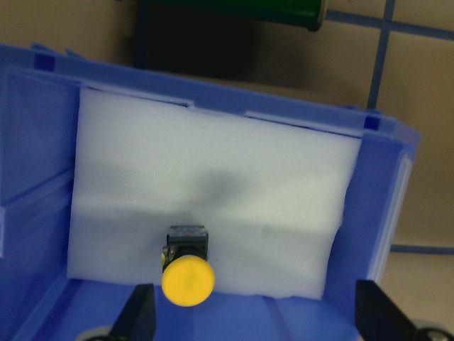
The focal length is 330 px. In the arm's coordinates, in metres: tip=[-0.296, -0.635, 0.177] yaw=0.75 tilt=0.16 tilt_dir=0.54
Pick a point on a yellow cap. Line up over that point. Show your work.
Yellow cap: at (188, 277)
Going straight down, the gripper lands at: (216, 209)
Error right in the image ≈ -0.030 m
Error up in the image ≈ -0.029 m
Image right, in the arm's axes = (cos(yaw), sin(yaw)) = (cos(0.75), sin(0.75)) = (0.732, 0.682)
Image up, in the arm's axes = (-sin(yaw), cos(yaw)) = (-0.682, 0.732)
Move = error right · image right + error up · image up = -0.030 · (0.732, 0.682) + (-0.029) · (-0.682, 0.732) = (-0.002, -0.042) m
New position = tip + move = (-0.296, -0.635) + (-0.002, -0.042) = (-0.298, -0.677) m
Distance to move = √((-0.002)² + (-0.042)²) = 0.042 m
Lined up before moving (within 0.02 m)? 0.042 ≥ 0.02, so no
